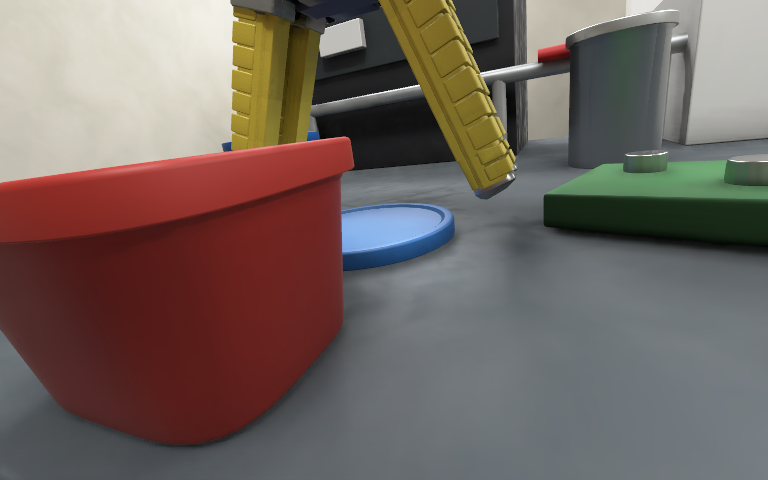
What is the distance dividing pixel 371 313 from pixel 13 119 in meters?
2.741

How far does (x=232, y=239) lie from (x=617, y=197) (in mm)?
161

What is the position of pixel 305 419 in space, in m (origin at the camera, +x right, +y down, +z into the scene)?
(-0.017, 0.040, 0.078)

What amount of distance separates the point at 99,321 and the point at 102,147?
287.9cm

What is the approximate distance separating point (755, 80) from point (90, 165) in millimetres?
2900

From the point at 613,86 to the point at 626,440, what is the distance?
325 mm

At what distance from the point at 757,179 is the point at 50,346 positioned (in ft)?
0.766

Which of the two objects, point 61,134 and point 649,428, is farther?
point 61,134

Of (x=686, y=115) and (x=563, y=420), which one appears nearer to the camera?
(x=563, y=420)

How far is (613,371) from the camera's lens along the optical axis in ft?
0.259

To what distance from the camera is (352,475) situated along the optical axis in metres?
0.063

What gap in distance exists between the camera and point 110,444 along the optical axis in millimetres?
78

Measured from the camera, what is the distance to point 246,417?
0.249 ft

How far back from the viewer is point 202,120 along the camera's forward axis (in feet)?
9.486

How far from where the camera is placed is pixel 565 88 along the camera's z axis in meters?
3.434

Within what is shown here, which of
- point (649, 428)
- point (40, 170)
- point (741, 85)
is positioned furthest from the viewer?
point (40, 170)

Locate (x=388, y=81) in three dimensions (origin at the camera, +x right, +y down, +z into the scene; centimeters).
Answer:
(0.7, -25.5, 56.1)

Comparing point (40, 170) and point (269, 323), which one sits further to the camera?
point (40, 170)

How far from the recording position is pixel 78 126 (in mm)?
2137

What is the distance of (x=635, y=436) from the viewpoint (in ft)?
0.207

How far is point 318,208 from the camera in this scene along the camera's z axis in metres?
0.089

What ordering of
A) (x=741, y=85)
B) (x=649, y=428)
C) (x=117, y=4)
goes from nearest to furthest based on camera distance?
(x=649, y=428) → (x=741, y=85) → (x=117, y=4)

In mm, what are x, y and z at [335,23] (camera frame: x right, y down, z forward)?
(-78, -349, 562)
